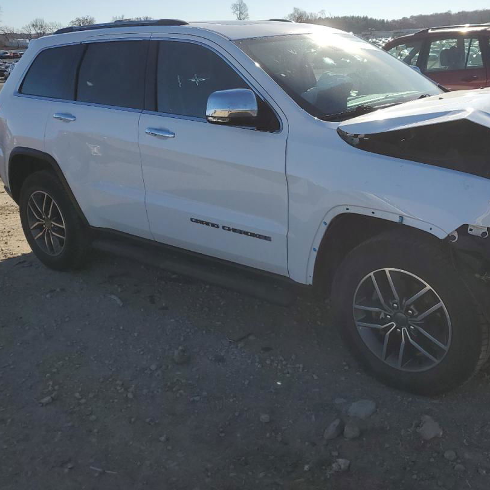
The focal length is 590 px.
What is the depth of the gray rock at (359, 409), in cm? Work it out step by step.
Opposite edges: (347, 409), (375, 409)
Actual size ≈ 14.8 cm
Size in pixels = 375 − 347 = 28 px
Depth = focal length × actual size / size in pixels = 590 × 14.8 / 28 = 311.9 cm
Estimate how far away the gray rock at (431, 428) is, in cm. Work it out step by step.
Opposite edges: (416, 429), (442, 429)
Actual size ≈ 12.4 cm
Size in pixels = 442 − 416 = 26 px
Depth = focal length × actual size / size in pixels = 590 × 12.4 / 26 = 281.4 cm
